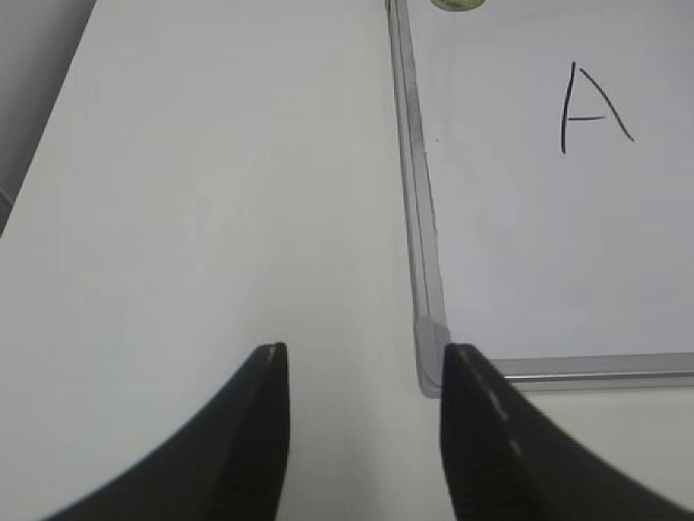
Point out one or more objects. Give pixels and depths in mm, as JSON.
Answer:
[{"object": "white table", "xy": [205, 183], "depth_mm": 460}]

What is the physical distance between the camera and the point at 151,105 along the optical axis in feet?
1.685

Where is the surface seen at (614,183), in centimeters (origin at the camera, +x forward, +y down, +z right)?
(42.2, -5.7, 19.6)

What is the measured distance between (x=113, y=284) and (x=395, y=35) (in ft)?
1.103

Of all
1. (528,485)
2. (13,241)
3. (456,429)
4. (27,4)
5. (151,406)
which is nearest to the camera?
(528,485)

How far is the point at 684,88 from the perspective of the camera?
18.36 inches

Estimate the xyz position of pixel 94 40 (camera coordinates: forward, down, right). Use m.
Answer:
(0.574, -0.224, -0.256)

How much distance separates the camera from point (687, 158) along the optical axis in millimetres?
429

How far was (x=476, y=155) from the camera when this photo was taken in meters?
0.447

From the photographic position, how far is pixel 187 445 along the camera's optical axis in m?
0.082

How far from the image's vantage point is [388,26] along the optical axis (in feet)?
1.804

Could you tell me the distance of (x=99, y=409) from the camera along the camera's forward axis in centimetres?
36.3

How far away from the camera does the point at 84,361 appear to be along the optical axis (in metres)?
0.382

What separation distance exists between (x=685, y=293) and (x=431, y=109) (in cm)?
23.3

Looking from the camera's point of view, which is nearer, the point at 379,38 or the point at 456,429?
the point at 456,429

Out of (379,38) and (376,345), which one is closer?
(376,345)

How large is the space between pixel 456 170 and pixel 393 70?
134 mm

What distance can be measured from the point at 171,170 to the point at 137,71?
0.460 ft
